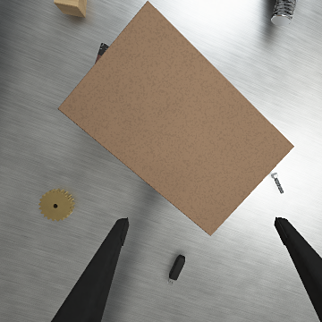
- What planar nudge makes the fingers point straight at the plug in cm?
- Left 2.0 cm; down 22.0 cm.
- distance gripper fingertips→the bolt in cm?
- Roughly 25.5 cm.
- Distance, please: fingertips to the gear. I need it in cm.
- Roughly 28.2 cm.
- What's the approach-axis offset to the plug from the fingertips in cm?
- Roughly 13.1 cm.
